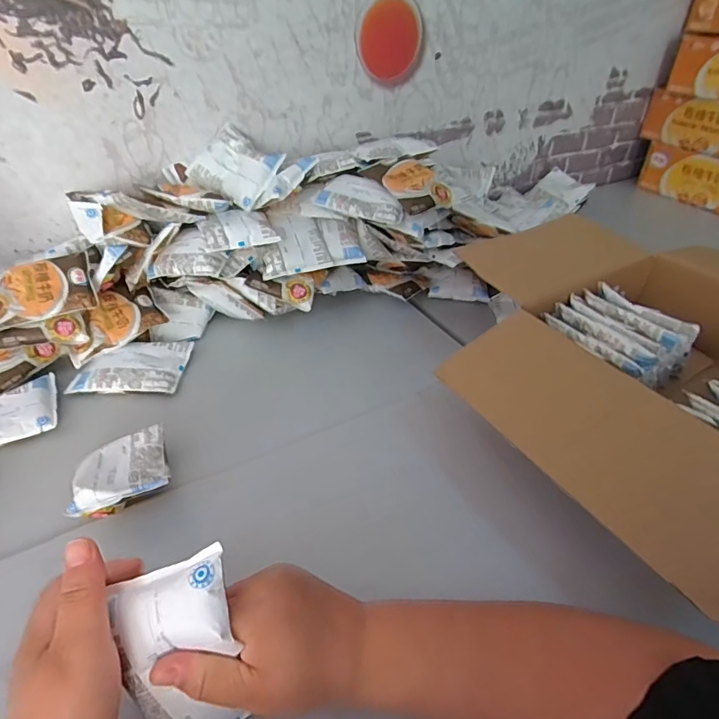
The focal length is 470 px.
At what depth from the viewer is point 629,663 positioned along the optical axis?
0.908 ft

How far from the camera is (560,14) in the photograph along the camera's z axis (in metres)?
0.880

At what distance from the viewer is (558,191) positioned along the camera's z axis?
0.961 m

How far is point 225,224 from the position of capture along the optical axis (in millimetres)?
617

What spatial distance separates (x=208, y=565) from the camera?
285mm

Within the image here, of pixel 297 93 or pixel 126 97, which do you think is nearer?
pixel 126 97

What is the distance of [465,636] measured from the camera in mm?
298

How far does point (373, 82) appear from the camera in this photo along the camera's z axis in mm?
769

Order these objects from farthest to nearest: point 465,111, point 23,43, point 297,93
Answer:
1. point 465,111
2. point 297,93
3. point 23,43

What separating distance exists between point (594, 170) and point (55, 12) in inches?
43.68

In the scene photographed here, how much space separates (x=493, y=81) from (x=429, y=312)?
47.8cm

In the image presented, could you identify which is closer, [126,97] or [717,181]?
[126,97]

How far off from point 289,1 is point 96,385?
1.899 ft

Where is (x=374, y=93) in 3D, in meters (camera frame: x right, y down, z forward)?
(0.024, -0.439, 0.780)

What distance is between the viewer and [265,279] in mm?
656

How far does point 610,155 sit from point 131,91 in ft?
3.535

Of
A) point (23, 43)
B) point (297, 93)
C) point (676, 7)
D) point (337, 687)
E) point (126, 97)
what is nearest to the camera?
point (337, 687)

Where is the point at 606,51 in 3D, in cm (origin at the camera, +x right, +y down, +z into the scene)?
(51.3, -63.9, 97.9)

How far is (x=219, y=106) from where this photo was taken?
2.216ft

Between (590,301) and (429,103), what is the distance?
486 millimetres

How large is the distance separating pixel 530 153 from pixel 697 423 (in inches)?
31.39

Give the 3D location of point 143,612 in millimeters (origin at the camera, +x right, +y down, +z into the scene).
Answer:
(-127, 149, 278)

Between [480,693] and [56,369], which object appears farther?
[56,369]
